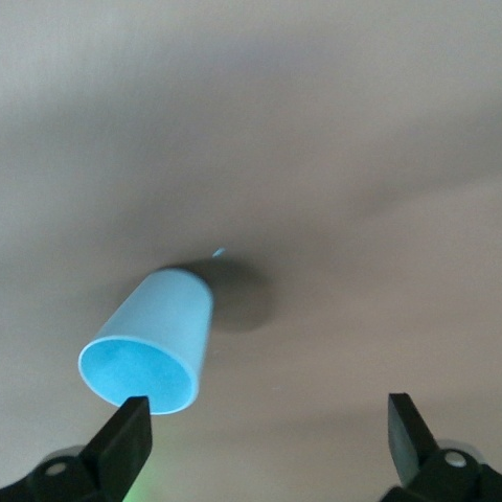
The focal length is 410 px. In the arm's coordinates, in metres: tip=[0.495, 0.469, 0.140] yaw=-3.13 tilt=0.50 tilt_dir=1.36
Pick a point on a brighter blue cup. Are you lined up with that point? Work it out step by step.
Brighter blue cup: at (157, 368)
Where the gripper would land: (302, 229)
Gap right in the picture ≈ -0.095 m
Gap up in the picture ≈ -0.080 m
Picture right, in the arm's axes = (cos(yaw), sin(yaw)) = (cos(-3.13), sin(-3.13)) = (-1.000, -0.012)
Picture up, in the arm's axes = (-sin(yaw), cos(yaw)) = (0.012, -1.000)
Move = gap right · picture right + gap up · picture up = -0.095 · (-1.000, -0.012) + (-0.080) · (0.012, -1.000) = (0.094, 0.081) m
Goal = tip + move = (0.495, 0.469) + (0.094, 0.081) = (0.589, 0.550) m
Distance to move = √(0.094² + 0.081²) = 0.124 m
Lined up (within 0.02 m)? 0.124 ≥ 0.02, so no
